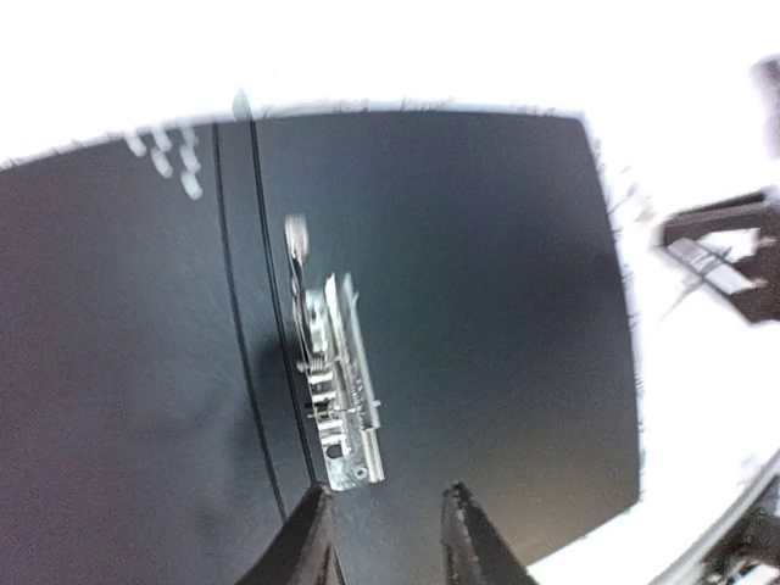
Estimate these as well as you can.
my fingertips and the metal clip at pixel (345, 413), less than 5.2 cm apart?
Answer:
no
